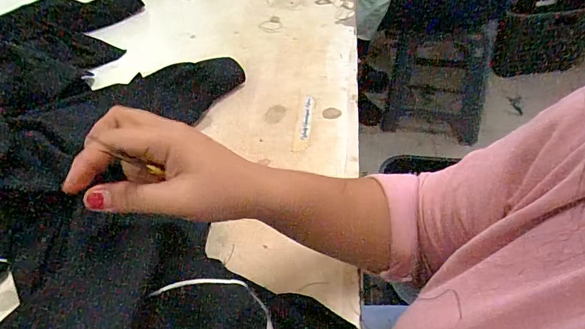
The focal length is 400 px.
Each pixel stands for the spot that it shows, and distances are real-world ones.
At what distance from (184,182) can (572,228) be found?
223mm

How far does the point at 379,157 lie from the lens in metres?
1.557

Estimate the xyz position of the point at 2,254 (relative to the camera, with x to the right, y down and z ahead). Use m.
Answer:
(-0.315, 0.097, 0.432)

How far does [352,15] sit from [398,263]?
0.513 m

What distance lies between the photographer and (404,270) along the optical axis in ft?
1.175

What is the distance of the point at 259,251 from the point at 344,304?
106 millimetres

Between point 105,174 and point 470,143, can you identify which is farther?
point 470,143

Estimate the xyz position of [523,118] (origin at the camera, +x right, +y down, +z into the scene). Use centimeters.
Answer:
(91.2, -18.3, 157.4)

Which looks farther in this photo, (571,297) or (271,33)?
(271,33)

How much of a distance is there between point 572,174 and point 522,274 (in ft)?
0.204

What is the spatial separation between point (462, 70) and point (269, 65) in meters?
1.156

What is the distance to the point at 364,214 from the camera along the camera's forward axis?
0.340 meters

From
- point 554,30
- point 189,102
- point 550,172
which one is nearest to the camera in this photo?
point 550,172

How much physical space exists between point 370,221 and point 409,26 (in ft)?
3.892

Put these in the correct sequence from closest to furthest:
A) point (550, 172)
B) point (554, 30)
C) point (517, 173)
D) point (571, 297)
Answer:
1. point (571, 297)
2. point (550, 172)
3. point (517, 173)
4. point (554, 30)

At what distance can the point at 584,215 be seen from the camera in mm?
208

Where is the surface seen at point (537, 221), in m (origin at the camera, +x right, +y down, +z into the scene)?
(0.143, 0.033, 0.233)

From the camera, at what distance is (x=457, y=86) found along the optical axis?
1584 millimetres

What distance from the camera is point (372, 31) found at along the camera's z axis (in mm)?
1243

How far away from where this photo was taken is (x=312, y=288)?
1.302 ft

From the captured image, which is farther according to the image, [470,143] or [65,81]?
[470,143]

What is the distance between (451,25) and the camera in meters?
1.381

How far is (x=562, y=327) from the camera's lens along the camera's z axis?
0.194m
